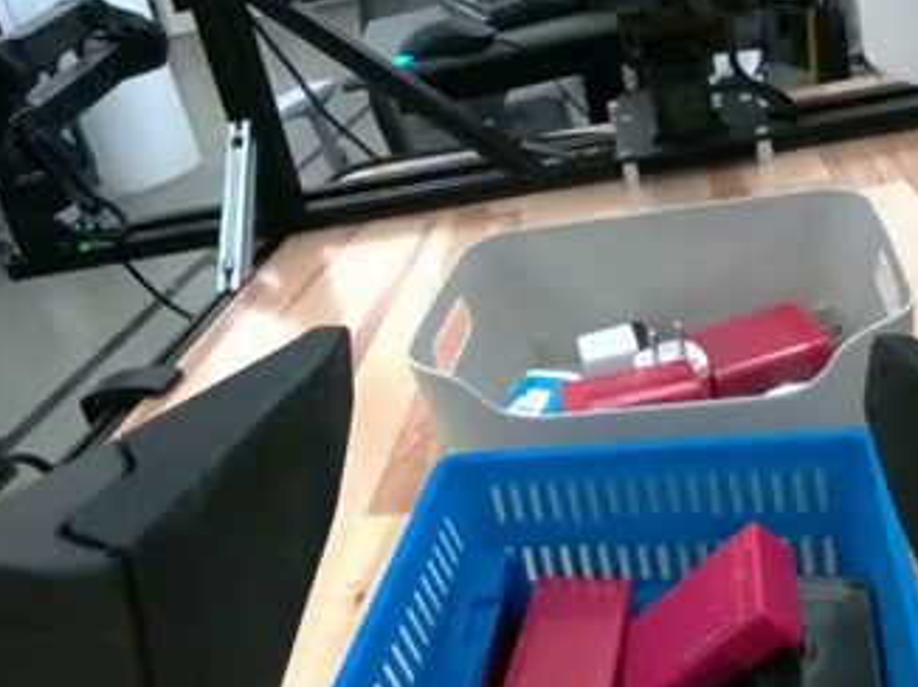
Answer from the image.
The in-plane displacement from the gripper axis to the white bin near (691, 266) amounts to 0.07 m right and 0.13 m down.
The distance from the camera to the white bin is 0.45 m.
